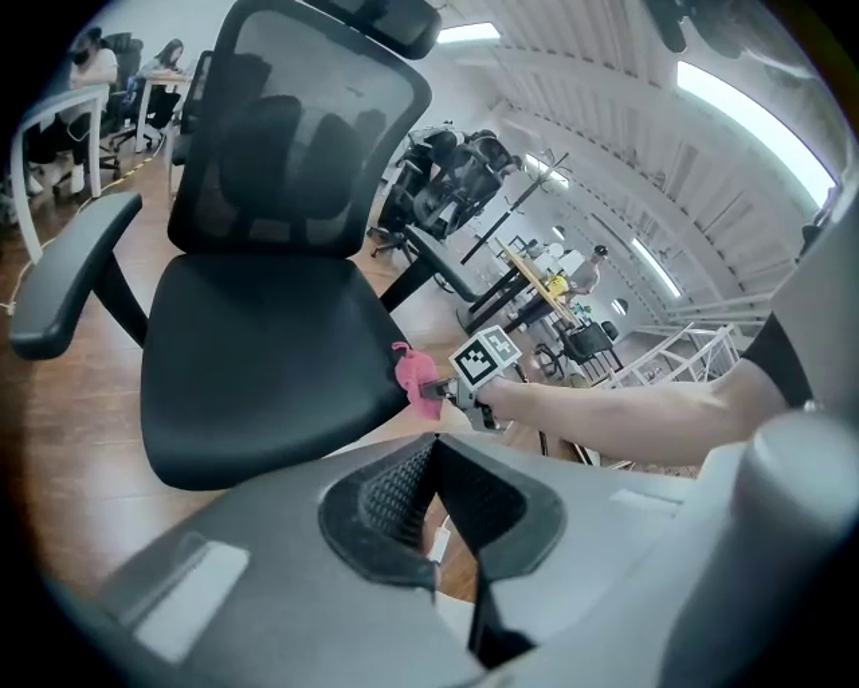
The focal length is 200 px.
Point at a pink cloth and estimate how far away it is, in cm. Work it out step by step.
Pixel: (416, 368)
Edges: (413, 349), (421, 416)
Size in the image = sqrt((421 - 413)**2 + (416 - 349)**2) = 67 px
Real size ~ 13.7 cm
Depth = focal length * real size / size in the image = 200 * 13.7 / 67 = 40.9 cm
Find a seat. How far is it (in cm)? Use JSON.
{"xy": [266, 337], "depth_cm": 28.4}
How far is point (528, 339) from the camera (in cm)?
275.0
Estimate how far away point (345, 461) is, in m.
0.07
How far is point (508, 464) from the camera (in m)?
0.07
